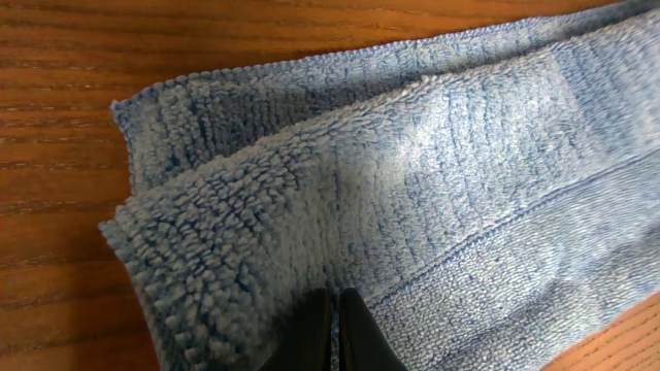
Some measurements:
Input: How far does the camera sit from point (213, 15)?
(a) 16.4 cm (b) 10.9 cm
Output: b
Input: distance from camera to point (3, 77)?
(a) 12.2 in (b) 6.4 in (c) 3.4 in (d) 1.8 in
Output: c
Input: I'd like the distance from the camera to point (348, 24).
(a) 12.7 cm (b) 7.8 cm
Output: a
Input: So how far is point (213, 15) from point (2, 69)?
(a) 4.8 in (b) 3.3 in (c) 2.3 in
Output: c
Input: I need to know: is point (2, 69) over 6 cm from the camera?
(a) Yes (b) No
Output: a
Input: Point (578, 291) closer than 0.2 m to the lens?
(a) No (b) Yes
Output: b
